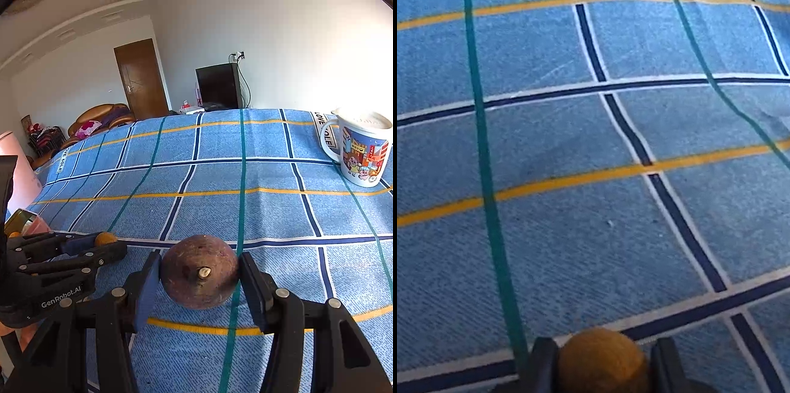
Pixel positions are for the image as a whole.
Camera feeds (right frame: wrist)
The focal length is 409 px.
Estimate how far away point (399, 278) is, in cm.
14.4
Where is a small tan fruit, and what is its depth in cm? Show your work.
Location: (604, 383)
Edges: (558, 374), (650, 378)
Span in pixels = √((650 − 558)² + (378 − 374)²) = 92 px
Physical span ≈ 2.5 cm
Distance from the camera = focal length × physical span ÷ span in pixels = 409 × 2.5 ÷ 92 = 11.1 cm
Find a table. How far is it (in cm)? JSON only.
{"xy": [549, 164], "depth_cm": 19.3}
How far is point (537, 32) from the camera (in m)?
0.242
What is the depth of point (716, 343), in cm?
13.6
